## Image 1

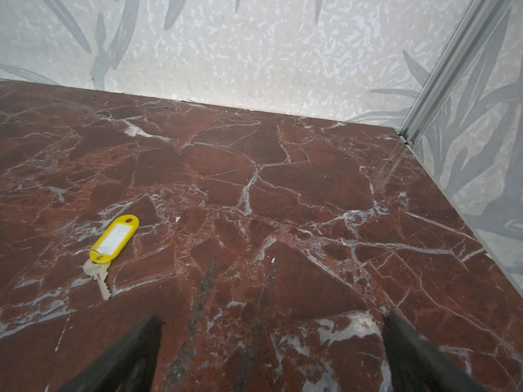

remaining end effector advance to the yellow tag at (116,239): 9.8 cm
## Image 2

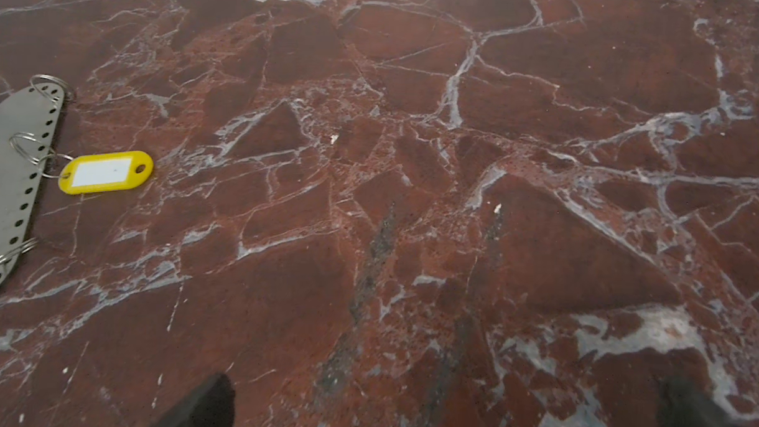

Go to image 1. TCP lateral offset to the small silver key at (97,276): 13.3 cm to the left
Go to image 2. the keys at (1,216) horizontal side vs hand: left
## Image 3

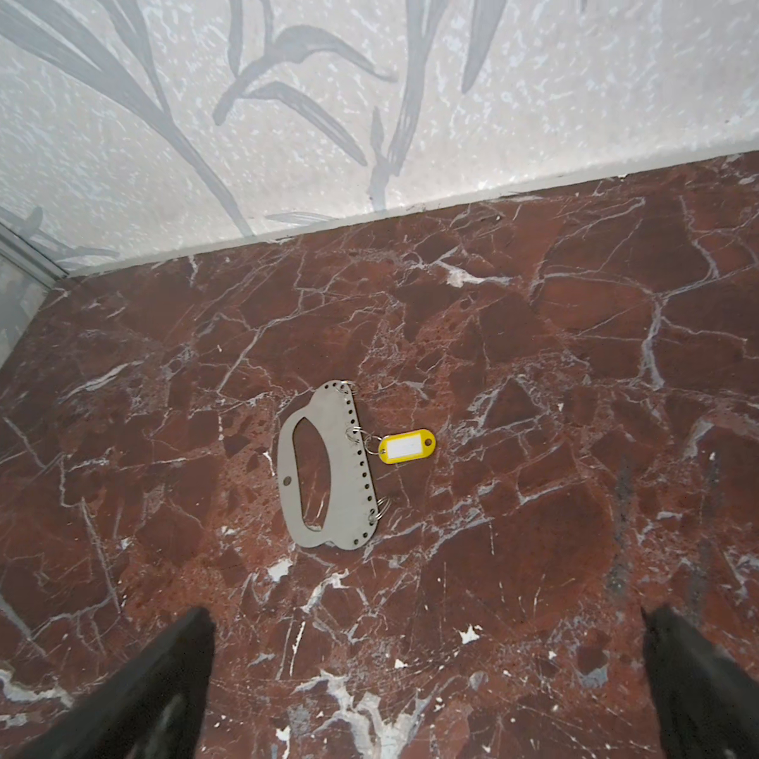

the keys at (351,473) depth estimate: 36.0 cm
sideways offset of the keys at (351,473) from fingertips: 5.7 cm to the left
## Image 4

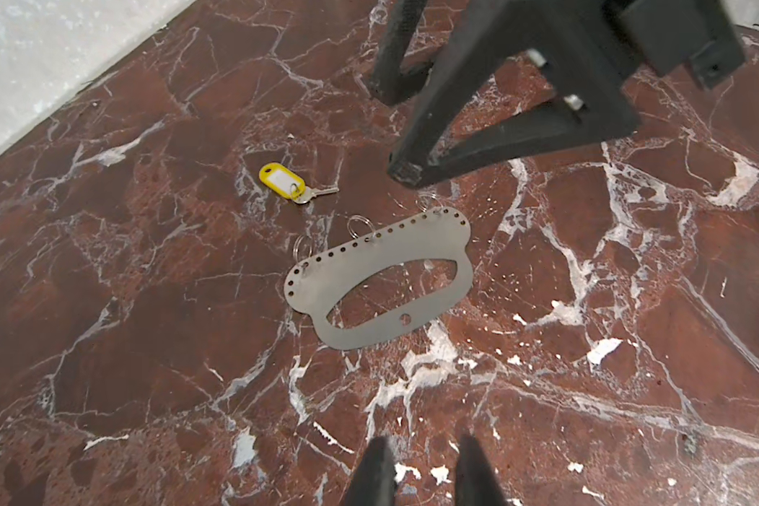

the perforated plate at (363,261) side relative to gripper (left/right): left
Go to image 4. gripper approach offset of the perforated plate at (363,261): 25.5 cm
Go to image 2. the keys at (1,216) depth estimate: 22.5 cm
